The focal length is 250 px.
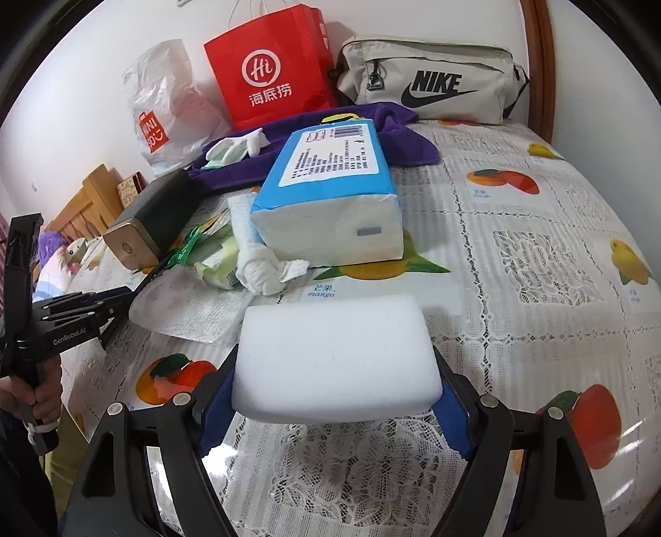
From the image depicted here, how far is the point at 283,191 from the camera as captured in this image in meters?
0.147

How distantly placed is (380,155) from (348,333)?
126 millimetres

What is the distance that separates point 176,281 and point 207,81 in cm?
62.3

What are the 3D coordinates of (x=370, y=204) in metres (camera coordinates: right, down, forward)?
(0.019, -0.042, 0.135)

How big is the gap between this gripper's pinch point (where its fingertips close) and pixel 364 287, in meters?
0.046

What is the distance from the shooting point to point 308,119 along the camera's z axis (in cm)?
39.6

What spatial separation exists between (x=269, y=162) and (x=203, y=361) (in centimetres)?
22.5

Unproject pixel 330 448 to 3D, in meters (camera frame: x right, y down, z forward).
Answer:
(-0.003, 0.080, 0.102)

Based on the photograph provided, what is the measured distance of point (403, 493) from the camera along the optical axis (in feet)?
0.264

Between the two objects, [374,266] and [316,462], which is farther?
[374,266]

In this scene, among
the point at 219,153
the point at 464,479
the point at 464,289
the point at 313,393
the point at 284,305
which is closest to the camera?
the point at 464,479

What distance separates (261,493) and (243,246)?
146mm

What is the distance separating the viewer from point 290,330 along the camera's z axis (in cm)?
9.8

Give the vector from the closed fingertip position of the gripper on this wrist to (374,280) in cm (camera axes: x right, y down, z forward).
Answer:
(2.3, -3.7, 3.1)

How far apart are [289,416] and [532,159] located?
0.389 m

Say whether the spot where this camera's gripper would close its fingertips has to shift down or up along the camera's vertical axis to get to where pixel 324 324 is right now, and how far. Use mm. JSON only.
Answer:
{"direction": "up", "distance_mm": 19}

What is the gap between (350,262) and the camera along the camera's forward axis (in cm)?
17.1

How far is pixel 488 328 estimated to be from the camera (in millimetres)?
121

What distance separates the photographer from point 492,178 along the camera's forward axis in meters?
0.214

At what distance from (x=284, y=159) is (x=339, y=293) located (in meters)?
0.116

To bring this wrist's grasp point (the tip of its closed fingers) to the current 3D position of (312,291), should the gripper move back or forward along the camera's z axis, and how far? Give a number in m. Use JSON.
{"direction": "forward", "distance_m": 0.034}

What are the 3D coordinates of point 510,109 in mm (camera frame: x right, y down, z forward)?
(409, -401, 386)

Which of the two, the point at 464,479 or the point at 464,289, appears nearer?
the point at 464,479

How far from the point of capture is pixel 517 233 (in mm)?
162

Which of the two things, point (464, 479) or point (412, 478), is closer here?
point (464, 479)

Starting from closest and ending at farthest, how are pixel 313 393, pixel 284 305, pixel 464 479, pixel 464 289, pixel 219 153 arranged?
pixel 464 479, pixel 313 393, pixel 284 305, pixel 464 289, pixel 219 153

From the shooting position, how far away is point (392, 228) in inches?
5.78
